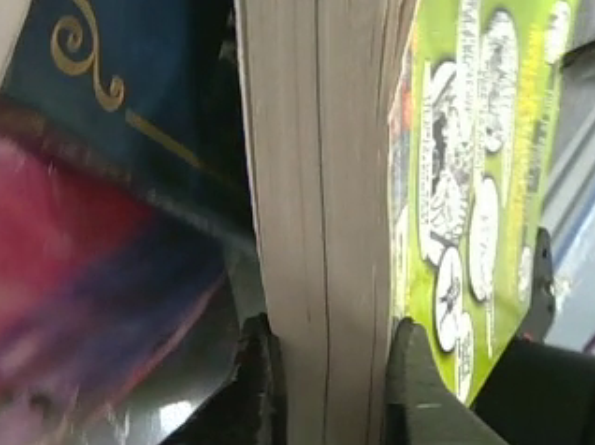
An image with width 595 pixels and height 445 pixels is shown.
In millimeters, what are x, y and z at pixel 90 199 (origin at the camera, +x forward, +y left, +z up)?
(146, 40, 4)

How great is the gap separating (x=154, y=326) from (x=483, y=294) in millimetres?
98

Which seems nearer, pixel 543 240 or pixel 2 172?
pixel 2 172

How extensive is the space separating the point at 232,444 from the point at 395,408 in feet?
0.089

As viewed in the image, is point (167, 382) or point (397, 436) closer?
point (397, 436)

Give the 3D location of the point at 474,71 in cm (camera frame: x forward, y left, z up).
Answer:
(18.7, -4.5, 3.9)

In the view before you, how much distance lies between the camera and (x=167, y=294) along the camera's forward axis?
0.545ft

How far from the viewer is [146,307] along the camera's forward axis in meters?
0.162

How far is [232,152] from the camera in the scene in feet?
0.508

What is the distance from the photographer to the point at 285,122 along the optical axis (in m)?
0.122

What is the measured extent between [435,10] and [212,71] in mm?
52

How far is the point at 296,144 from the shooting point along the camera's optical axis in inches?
4.80

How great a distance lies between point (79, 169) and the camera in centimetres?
14.1

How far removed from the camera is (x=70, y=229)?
0.143 m

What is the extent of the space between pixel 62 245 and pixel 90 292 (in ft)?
0.040

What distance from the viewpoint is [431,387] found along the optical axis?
10.5cm

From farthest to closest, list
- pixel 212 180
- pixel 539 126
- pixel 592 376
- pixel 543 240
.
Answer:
pixel 543 240
pixel 592 376
pixel 539 126
pixel 212 180

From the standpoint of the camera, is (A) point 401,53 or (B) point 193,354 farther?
(B) point 193,354

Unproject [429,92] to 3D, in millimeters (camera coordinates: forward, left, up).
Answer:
(159, -29, 28)

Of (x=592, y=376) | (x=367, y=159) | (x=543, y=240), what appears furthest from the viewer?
(x=543, y=240)

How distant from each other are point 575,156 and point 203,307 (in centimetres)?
33.8

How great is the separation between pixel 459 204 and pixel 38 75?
4.33 inches

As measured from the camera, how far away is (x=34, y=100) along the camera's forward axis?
0.110m
